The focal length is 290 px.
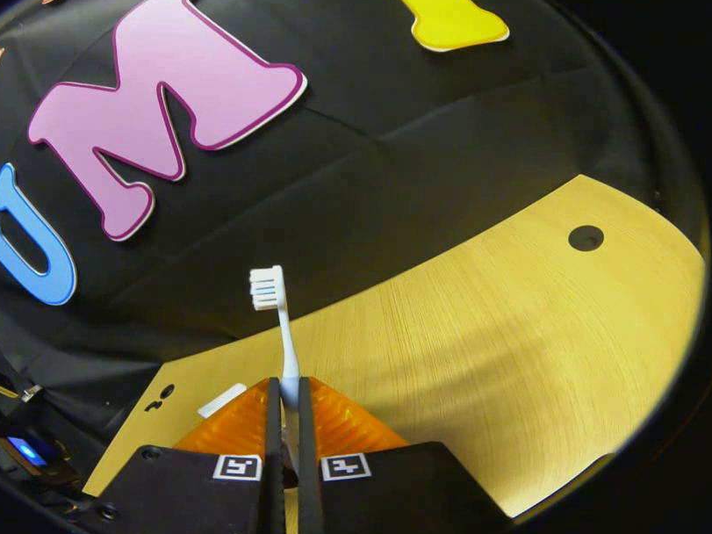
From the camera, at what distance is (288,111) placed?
26.1 centimetres

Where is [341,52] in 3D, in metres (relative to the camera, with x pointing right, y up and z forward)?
(0.004, 0.261, 0.224)

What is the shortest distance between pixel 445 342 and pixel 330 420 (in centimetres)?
22.9

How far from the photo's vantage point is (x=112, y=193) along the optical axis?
27.4 cm

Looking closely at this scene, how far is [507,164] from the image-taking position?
332 millimetres

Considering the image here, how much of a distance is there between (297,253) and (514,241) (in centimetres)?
31.4

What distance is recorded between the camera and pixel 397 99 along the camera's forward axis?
26.7 centimetres

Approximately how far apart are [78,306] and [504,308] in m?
0.795

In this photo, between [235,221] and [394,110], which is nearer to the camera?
[394,110]

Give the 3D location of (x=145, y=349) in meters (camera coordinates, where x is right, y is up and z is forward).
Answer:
(-0.521, -0.256, 0.546)

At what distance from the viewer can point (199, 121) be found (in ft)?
0.811

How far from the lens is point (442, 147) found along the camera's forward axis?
311 mm

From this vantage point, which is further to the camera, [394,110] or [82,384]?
[82,384]

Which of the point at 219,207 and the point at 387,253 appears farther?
the point at 387,253

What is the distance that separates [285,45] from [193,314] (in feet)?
1.703

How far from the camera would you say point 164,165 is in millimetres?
270

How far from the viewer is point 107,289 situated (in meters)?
0.388

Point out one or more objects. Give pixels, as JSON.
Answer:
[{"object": "toothbrush", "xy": [280, 319]}]
